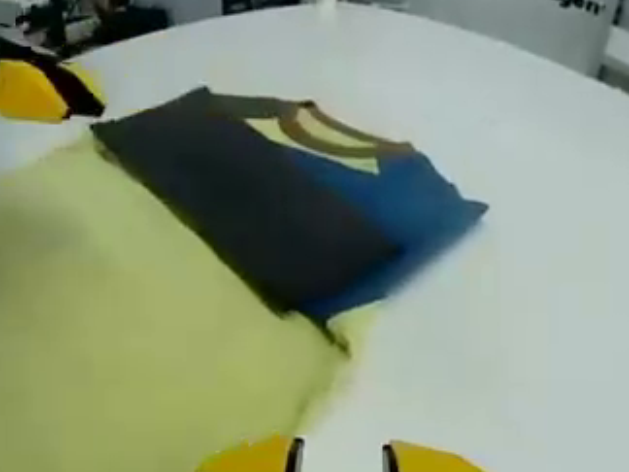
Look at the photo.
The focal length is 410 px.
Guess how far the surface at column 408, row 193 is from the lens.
Looking through the camera, the surface at column 408, row 193 is about 30.1 centimetres away.
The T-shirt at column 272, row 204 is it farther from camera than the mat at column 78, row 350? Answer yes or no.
Yes.
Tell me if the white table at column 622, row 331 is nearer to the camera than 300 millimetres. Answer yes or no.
Yes.
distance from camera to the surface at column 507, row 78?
Seen from the camera, the surface at column 507, row 78 lies at a depth of 60.1 centimetres.
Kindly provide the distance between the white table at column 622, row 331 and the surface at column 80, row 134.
Measured in 3D, the distance from the white table at column 622, row 331 to the surface at column 80, row 134 is 51.0 centimetres.
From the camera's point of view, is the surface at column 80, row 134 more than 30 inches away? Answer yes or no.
No.
